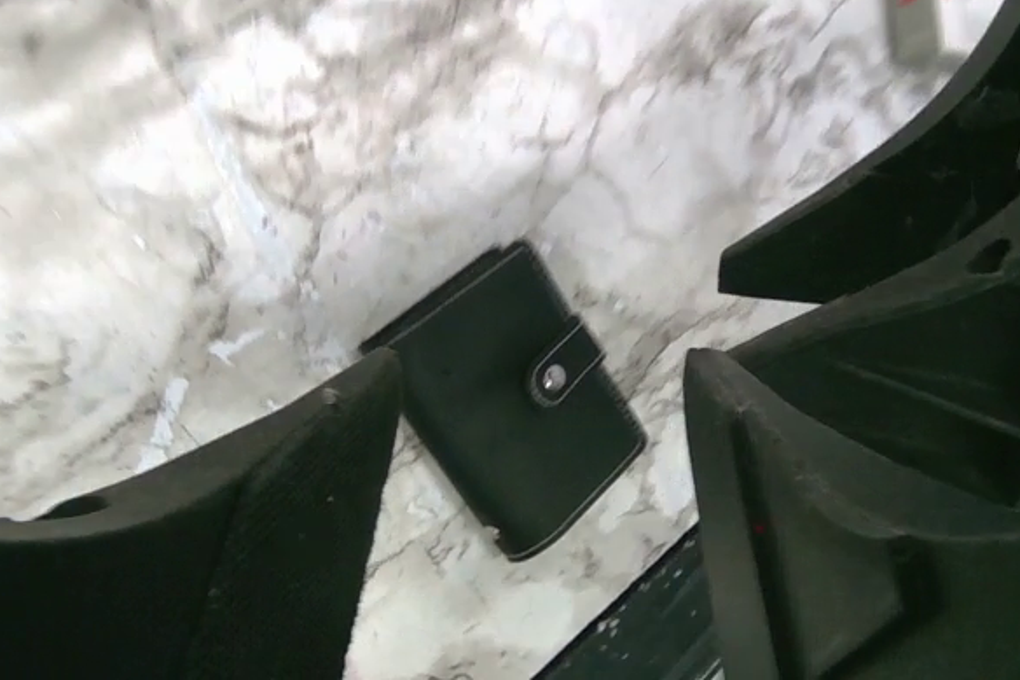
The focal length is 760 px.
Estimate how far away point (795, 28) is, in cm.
42.7
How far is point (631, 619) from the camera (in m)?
0.336
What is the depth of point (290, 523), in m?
0.087
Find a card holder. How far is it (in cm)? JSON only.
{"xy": [526, 427], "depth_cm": 29.3}
